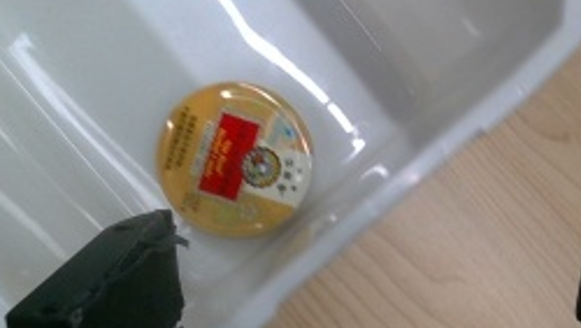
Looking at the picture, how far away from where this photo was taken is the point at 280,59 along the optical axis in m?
0.261

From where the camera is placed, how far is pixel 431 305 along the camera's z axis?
25.2cm

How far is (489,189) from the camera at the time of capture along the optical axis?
0.258 m

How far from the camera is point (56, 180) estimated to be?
0.827ft

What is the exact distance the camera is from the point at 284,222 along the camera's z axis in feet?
0.816

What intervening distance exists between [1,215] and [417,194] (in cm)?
20.2

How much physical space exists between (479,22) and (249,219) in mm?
157

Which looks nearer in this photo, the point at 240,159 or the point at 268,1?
the point at 240,159

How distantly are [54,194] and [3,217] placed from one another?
26mm

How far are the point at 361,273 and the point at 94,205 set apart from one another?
5.31 inches

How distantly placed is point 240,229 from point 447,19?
15.2 centimetres

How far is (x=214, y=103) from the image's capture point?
241 mm

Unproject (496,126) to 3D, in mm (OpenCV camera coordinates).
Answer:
(109, -20, 261)

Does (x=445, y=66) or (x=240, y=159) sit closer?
(x=240, y=159)

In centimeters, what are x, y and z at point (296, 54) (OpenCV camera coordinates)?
(0.4, -5.4, 26.1)

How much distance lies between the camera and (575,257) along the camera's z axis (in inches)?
10.06

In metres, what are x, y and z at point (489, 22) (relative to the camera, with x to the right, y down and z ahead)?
(0.103, -0.073, 0.260)

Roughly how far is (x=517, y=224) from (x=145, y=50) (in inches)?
8.24

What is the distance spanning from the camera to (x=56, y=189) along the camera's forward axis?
0.825ft

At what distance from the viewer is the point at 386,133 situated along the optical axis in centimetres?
25.8
